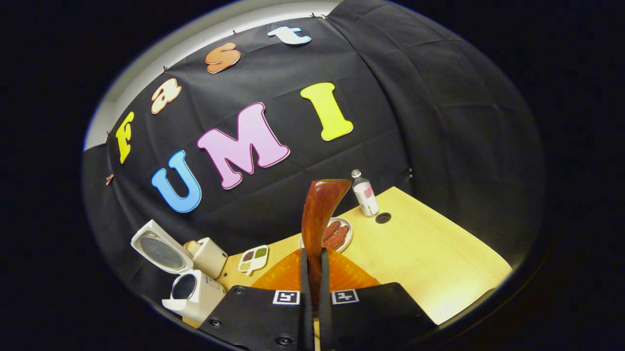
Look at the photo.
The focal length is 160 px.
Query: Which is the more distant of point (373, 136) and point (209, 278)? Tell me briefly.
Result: That would be point (373, 136).
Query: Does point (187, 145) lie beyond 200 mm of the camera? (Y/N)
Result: Y.
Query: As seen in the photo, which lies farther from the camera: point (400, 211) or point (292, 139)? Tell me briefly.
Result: Point (292, 139) is further.
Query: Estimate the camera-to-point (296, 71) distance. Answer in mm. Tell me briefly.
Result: I'd estimate 563 mm.
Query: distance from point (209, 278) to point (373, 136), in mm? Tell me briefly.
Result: Roughly 987 mm in a straight line.
